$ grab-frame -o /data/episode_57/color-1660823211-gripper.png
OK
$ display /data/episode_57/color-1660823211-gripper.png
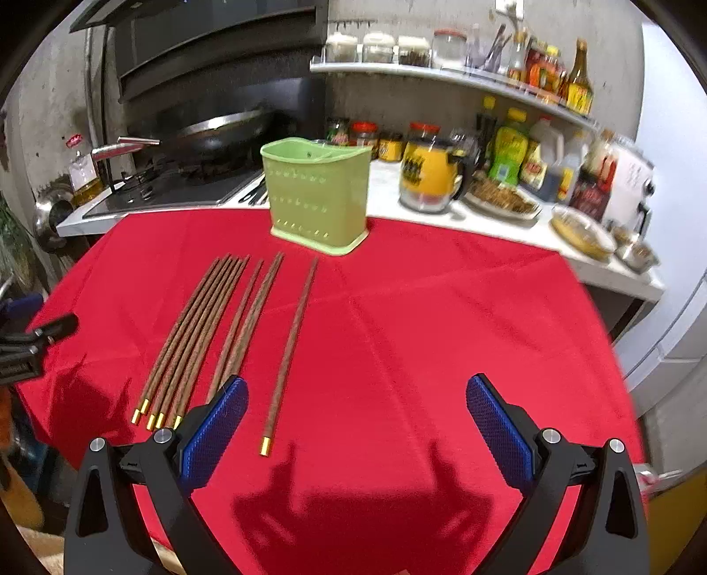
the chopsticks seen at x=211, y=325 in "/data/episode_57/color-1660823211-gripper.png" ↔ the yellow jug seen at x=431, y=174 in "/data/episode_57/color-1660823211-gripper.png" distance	396 mm.
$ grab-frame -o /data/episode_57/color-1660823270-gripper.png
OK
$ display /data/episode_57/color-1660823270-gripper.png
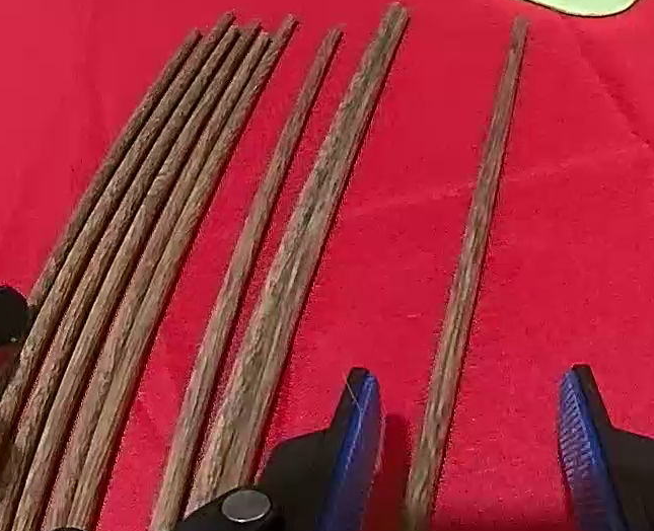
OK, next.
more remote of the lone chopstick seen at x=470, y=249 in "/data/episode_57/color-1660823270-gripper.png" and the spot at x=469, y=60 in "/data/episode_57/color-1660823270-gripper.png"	The spot at x=469, y=60 in "/data/episode_57/color-1660823270-gripper.png".
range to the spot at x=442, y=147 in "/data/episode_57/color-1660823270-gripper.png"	196 mm.
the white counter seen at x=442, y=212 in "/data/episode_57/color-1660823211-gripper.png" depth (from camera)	483 mm.
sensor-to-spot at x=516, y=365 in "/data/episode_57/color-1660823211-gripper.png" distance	243 mm.
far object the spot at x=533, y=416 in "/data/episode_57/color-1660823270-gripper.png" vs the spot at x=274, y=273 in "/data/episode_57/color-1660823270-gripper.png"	The spot at x=274, y=273 in "/data/episode_57/color-1660823270-gripper.png".
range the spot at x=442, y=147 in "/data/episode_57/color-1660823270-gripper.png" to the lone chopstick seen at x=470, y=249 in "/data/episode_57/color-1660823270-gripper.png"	43 mm.
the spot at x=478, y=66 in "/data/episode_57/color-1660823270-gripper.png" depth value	214 mm.
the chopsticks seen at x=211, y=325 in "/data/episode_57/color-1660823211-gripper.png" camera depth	263 mm.
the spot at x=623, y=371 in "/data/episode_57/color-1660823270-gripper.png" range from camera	142 mm.
